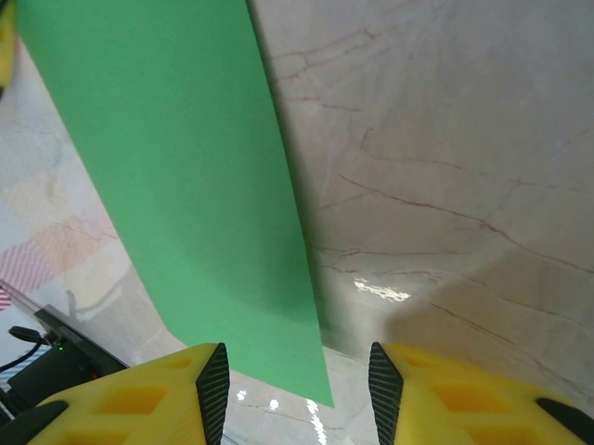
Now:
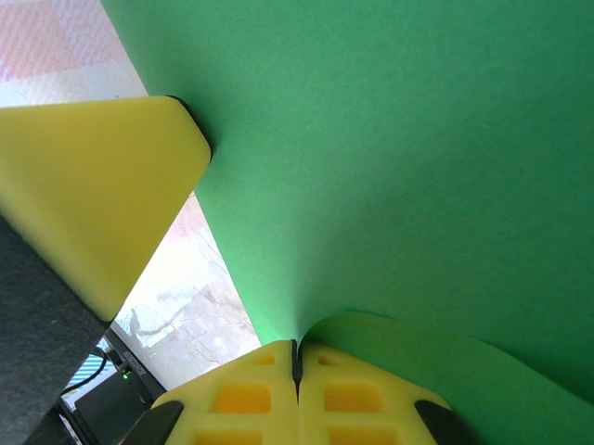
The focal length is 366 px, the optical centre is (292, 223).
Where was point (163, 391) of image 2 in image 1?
[102, 354]
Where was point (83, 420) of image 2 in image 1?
[17, 394]
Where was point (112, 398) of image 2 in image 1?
[49, 369]
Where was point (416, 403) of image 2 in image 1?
on the gripper
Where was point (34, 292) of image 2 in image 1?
out of view
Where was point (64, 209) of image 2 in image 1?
out of view
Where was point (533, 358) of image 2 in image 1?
out of view
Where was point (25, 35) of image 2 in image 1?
out of view
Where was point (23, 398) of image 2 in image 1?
out of view
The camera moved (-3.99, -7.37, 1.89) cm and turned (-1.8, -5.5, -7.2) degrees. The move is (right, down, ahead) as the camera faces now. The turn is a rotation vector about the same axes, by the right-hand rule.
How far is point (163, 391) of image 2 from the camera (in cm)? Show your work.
Same point in image 1: (102, 354)
Lens distortion: small
Without the rotation = (102, 354) rotated by (1.8, 5.5, 7.2) degrees = (133, 314)
Disparity in y = 314 - 391 = -77 px
Pixels from centre = 314 - 223 = 91 px
Depth = (focal length × move down - pixels from centre × move ahead) / disparity = (366 × (-7.37) - 91 × 1.89) / (-77) = (-2697.42 - 171.99) / (-77) = -2869.41 / (-77) = 37.3 cm
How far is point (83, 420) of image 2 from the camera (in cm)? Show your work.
Same point in image 1: (17, 394)
Lens distortion: small
Without the rotation = (17, 394) rotated by (1.8, 5.5, 7.2) degrees = (55, 339)
Disparity in y = 339 - 420 = -81 px
Pixels from centre = 339 - 223 = 116 px
Depth = (focal length × move down - pixels from centre × move ahead) / disparity = (366 × (-7.37) - 116 × 1.89) / (-81) = (-2697.42 - 219.24) / (-81) = -2916.66 / (-81) = 36.0 cm
